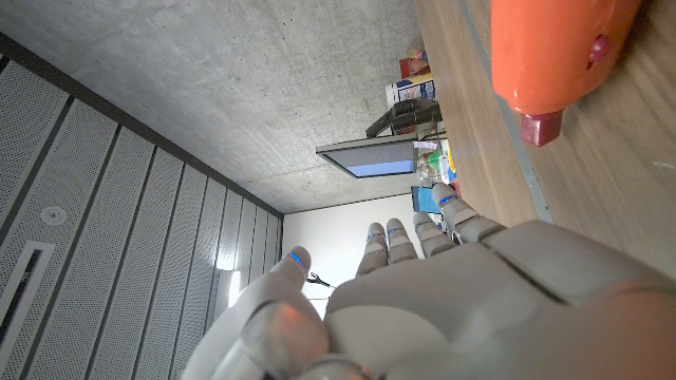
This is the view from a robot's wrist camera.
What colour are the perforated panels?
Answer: The perforated panels are grey.
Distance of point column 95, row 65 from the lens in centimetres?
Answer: roughly 108.4 cm
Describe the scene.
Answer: A grey robotic hand reaches along a wooden surface in a room with a bare concrete expanse and perforated grey panels, seen from a tilted angle. A bright orange object with a dark red tip is close to the camera. Further back there is a monitor and some assorted clutter.
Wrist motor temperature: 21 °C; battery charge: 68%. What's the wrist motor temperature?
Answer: 21 °C.
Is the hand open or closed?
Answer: Open, fingers extended.
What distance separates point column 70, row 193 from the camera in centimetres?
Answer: roughly 107.5 cm
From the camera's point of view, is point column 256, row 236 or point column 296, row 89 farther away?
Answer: point column 256, row 236
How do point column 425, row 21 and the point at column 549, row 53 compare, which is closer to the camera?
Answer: the point at column 549, row 53
